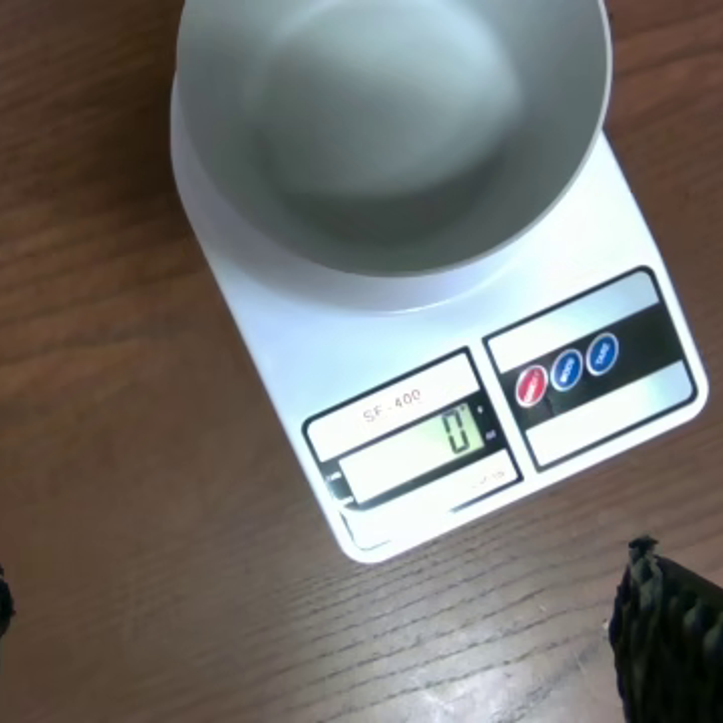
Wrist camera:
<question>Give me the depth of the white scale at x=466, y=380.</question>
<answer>about 9.5 inches</answer>
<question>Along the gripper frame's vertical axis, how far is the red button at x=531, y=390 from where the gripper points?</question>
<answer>down: 1.7 inches</answer>
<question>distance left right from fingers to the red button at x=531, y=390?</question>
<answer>right: 3.2 inches</answer>
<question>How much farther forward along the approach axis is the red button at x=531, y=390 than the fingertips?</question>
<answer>about 5.6 inches</answer>
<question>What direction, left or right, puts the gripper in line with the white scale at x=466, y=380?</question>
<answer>right</answer>
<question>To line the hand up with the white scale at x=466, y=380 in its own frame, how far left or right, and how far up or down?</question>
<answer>right: 2.2 inches and down: 1.6 inches</answer>
